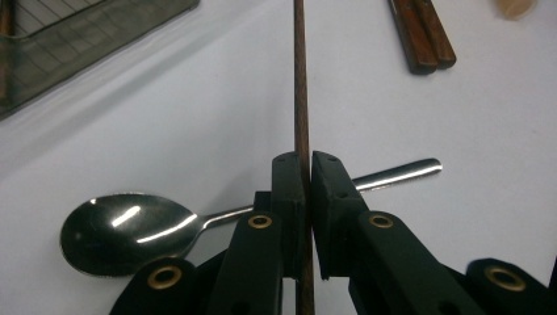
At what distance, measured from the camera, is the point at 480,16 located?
237 mm

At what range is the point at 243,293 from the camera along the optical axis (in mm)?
50

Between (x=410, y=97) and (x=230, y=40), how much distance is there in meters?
0.124

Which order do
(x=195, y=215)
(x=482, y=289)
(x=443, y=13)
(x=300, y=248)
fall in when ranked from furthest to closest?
(x=443, y=13)
(x=195, y=215)
(x=300, y=248)
(x=482, y=289)

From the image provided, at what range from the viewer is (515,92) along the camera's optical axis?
7.85 inches

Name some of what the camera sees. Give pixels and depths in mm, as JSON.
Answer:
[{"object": "metal spoon", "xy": [124, 230], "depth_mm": 110}, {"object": "thin brown chopstick", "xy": [300, 99], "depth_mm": 108}]

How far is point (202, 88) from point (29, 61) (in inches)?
3.25

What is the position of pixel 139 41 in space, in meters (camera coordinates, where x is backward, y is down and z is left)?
(-0.179, -0.073, 0.087)

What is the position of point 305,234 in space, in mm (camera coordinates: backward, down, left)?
(-87, 24, -9)

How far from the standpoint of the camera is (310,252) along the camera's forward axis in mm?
84

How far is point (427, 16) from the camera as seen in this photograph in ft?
0.688

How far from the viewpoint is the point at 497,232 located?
148 millimetres

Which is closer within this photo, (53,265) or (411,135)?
(53,265)

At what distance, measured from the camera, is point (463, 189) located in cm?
15.7

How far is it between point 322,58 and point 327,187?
5.25 inches

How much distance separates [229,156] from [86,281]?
0.082 metres

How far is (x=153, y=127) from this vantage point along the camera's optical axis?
15.2 centimetres

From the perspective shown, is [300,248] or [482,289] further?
[300,248]
